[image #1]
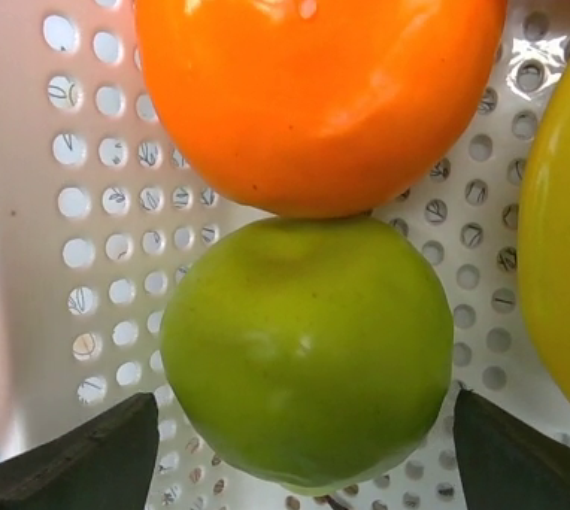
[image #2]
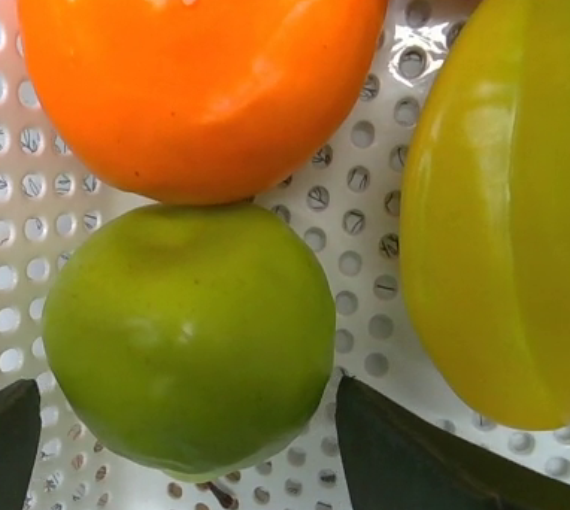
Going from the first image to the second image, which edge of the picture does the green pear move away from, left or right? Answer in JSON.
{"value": "right"}
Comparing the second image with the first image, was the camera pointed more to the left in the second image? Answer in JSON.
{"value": "no"}
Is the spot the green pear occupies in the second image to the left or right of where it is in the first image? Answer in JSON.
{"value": "left"}
